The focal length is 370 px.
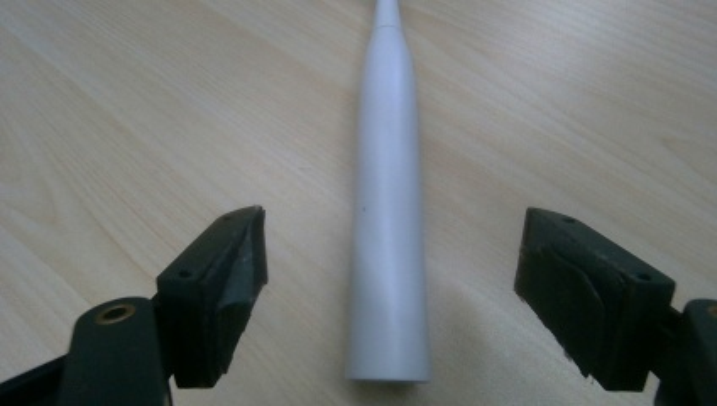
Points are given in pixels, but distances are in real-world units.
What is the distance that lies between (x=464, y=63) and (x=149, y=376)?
0.188 m

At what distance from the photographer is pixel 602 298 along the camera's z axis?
6.8 cm

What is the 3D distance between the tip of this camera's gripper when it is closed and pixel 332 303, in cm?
4.3

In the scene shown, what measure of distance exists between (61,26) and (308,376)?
229mm

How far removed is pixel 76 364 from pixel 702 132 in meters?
0.235

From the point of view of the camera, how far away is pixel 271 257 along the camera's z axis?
144mm

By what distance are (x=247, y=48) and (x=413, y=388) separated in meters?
0.178

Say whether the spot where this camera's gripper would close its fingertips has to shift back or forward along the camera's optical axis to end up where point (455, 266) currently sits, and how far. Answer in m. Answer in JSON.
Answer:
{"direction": "forward", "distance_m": 0.029}

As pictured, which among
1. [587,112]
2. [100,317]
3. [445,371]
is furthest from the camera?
[587,112]

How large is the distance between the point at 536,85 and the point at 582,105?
0.076ft

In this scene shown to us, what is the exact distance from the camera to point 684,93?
177mm

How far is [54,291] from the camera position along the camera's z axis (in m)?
0.139

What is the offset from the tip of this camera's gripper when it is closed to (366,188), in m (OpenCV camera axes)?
(-0.006, -0.012, 0.028)

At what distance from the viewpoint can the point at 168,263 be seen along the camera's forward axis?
0.471 ft

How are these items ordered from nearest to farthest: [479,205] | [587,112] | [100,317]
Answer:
1. [100,317]
2. [479,205]
3. [587,112]

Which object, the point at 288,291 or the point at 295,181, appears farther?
the point at 295,181

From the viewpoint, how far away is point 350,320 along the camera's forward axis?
12.6 centimetres

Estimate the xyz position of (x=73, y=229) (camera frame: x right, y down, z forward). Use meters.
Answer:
(-0.117, 0.011, 0.150)

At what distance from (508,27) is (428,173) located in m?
0.105

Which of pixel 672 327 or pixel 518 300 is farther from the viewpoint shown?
pixel 518 300

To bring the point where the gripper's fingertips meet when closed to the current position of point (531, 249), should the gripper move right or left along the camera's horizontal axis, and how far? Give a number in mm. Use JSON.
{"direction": "right", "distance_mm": 33}

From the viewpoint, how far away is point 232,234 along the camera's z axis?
79mm

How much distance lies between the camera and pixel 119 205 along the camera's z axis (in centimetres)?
15.5

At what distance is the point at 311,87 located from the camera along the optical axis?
0.597 feet

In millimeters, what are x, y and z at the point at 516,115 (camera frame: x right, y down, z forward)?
(75, -41, 173)

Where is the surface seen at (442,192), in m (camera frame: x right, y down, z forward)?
(0.036, -0.005, 0.156)

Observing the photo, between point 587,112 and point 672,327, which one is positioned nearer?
point 672,327
